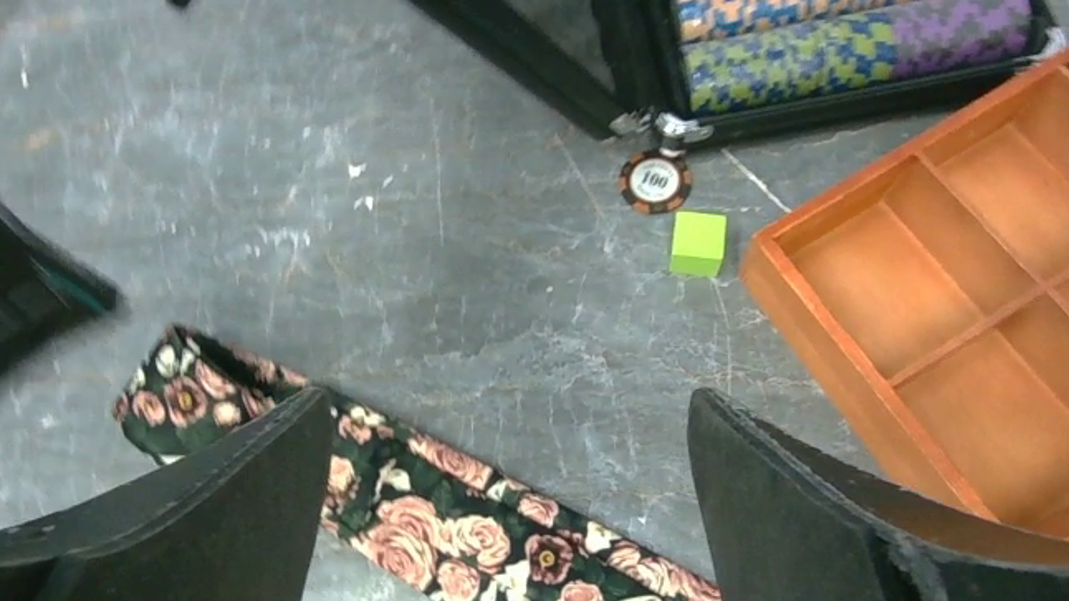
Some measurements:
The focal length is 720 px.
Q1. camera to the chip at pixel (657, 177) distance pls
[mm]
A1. 399 millimetres.

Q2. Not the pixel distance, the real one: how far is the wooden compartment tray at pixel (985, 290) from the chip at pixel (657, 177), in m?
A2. 0.171 metres.

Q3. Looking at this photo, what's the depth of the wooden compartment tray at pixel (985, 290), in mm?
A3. 342 millimetres.

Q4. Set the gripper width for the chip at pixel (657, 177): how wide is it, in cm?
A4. 4.0 centimetres.

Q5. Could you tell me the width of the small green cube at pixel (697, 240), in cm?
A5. 2.6 centimetres.

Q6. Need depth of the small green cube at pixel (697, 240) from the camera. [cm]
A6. 36.0 centimetres.

